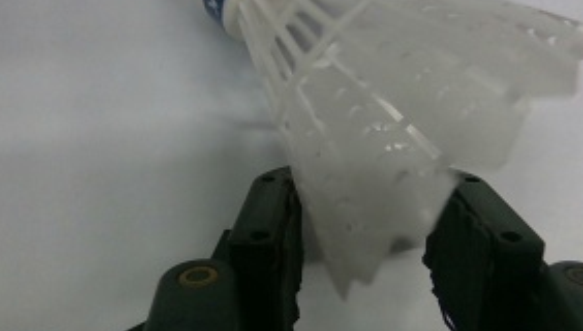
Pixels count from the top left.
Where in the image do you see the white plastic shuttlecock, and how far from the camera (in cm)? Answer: column 383, row 98, 7.8cm
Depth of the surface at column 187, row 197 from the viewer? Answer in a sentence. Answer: I'd say 10.6cm.
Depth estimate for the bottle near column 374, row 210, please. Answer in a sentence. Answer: This image doesn't seem to have a bottle in it.
